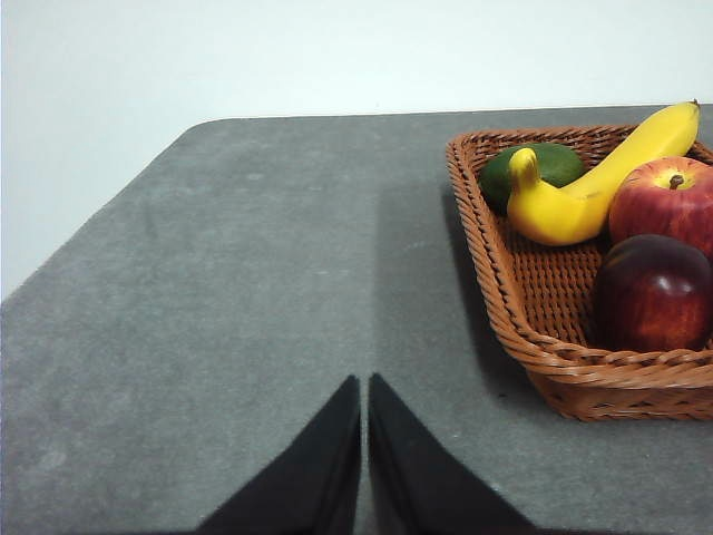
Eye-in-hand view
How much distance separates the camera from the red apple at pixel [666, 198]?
Estimated at 0.301 m.
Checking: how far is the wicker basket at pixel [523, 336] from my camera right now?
Roughly 0.220 m from the viewpoint.
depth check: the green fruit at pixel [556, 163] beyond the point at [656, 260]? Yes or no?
Yes.
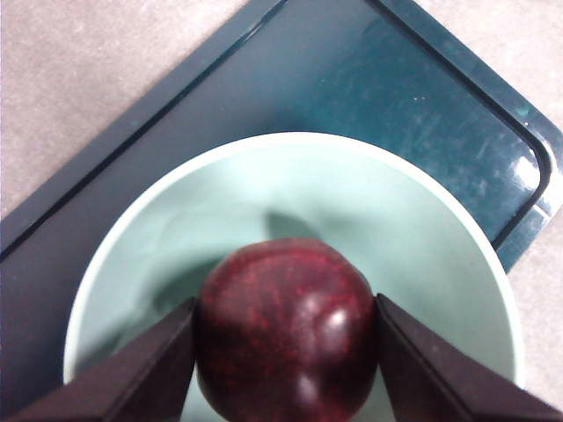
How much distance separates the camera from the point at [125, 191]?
Estimated at 0.166 m.
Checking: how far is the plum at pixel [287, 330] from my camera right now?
Roughly 0.102 m from the viewpoint.
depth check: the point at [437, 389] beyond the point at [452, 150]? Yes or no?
No.
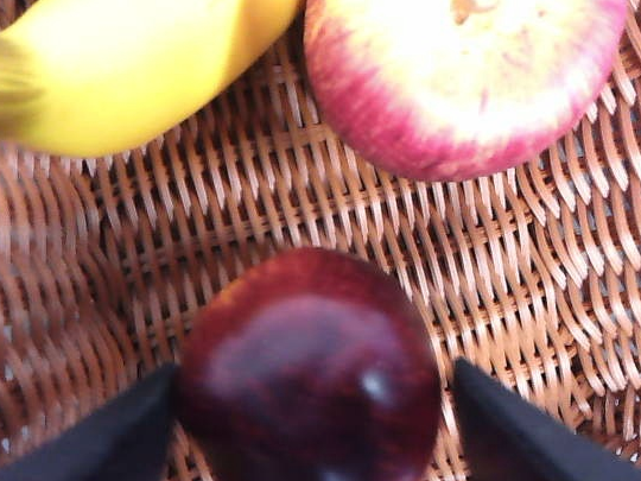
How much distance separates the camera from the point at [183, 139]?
Estimated at 0.163 m.
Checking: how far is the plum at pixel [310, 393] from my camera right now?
Roughly 0.100 m from the viewpoint.
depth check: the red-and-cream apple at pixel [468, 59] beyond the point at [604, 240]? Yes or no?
No.
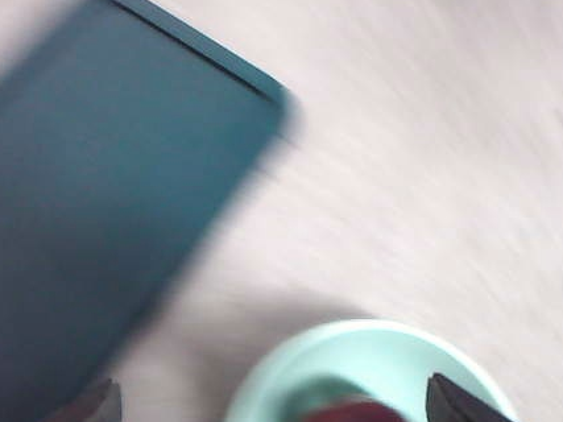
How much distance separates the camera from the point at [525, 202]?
Estimated at 0.343 m.
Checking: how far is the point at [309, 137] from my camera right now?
Roughly 0.353 m from the viewpoint.
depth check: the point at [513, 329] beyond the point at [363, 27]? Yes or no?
No.
